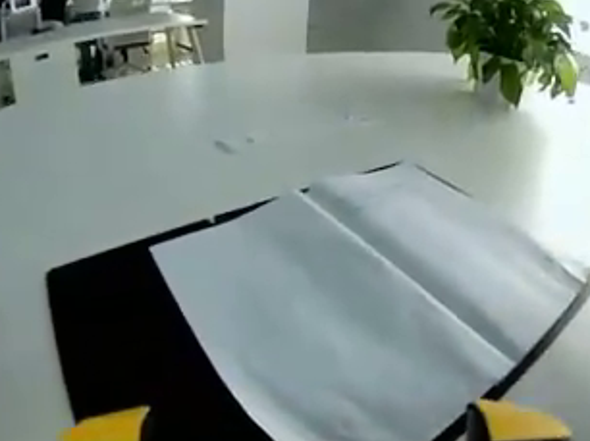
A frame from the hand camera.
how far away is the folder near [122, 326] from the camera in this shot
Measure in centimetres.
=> 30.3 centimetres
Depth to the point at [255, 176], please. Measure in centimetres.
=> 51.9 centimetres
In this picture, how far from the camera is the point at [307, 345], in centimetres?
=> 29.4 centimetres
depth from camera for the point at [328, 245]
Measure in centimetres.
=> 38.9 centimetres
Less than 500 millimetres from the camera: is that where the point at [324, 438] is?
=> yep
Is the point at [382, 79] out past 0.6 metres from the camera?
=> yep
